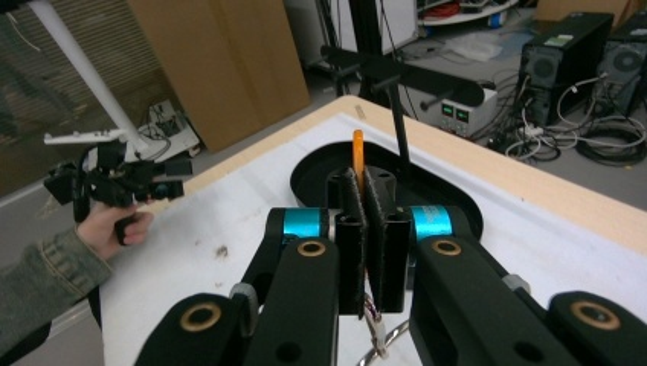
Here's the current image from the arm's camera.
Could you estimate how far point (492,17) is from the camera?
~2.44 m
distance from camera to point (421,177)?
~0.44 m
Compute the norm of the vector from point (588,168) to point (276,128).
~1.55 m
